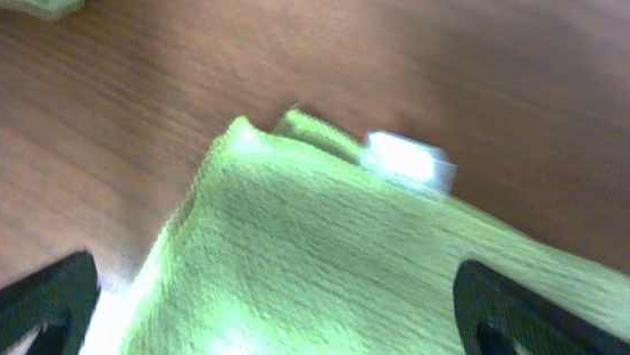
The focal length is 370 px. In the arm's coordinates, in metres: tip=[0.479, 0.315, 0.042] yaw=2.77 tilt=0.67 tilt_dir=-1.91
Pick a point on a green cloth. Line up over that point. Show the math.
Green cloth: at (305, 257)
Going straight down, the gripper lands at: (275, 270)
Error right in the image ≈ 0.011 m
Error up in the image ≈ 0.004 m
Image right, in the arm's axes = (cos(yaw), sin(yaw)) = (cos(2.77), sin(2.77)) = (-0.932, 0.363)
Image up, in the arm's axes = (-sin(yaw), cos(yaw)) = (-0.363, -0.932)
Move = error right × image right + error up × image up = 0.011 × (-0.932, 0.363) + 0.004 × (-0.363, -0.932) = (-0.012, 0.000) m
Target = tip + move = (0.479, 0.315) + (-0.012, 0.000) = (0.467, 0.315) m
Distance to move = √((-0.012)² + 0.000²) = 0.012 m
Lined up before moving (within 0.02 m)? 0.012 < 0.02, so yes
